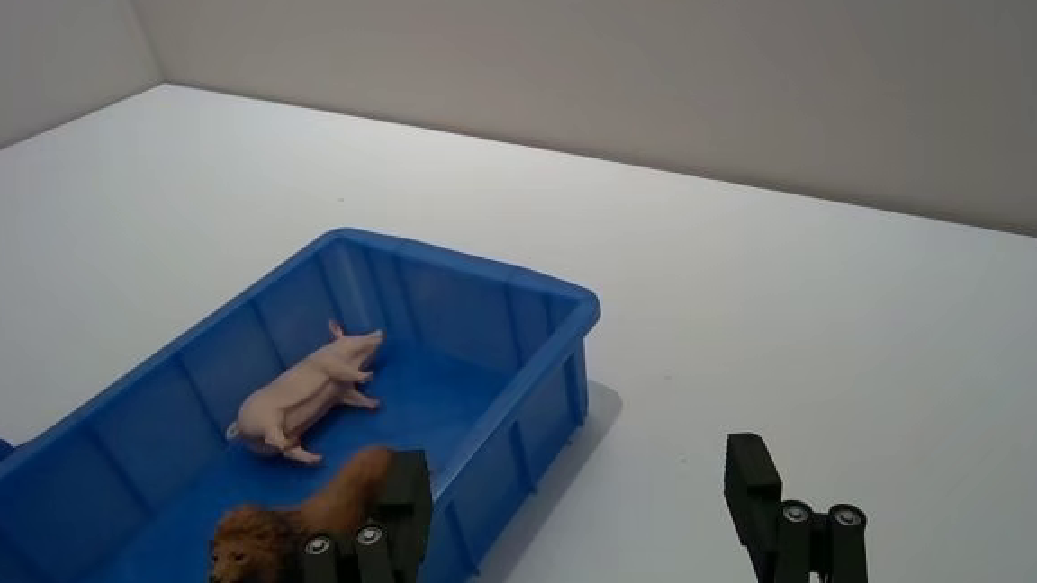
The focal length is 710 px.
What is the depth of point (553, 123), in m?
0.615
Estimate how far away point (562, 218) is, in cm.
53.2
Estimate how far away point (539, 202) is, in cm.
55.3
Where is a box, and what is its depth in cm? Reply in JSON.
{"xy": [468, 265], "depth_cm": 37.1}
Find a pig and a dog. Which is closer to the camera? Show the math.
Pig: at (308, 387), depth ≈ 36.6 cm
Dog: at (288, 533), depth ≈ 25.6 cm
Comparison: 25.6 < 36.6
Answer: dog
